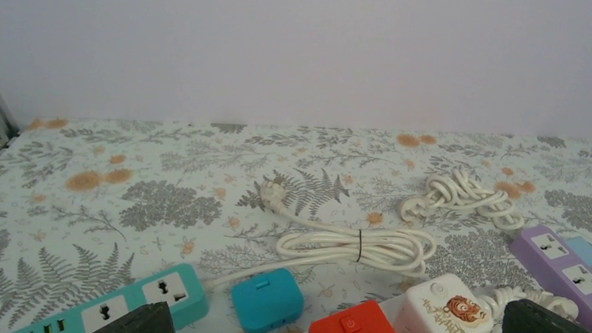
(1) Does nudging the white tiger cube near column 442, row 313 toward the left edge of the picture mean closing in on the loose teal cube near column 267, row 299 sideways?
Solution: yes
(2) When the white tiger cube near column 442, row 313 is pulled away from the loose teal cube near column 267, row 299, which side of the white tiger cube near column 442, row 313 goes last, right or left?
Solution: left
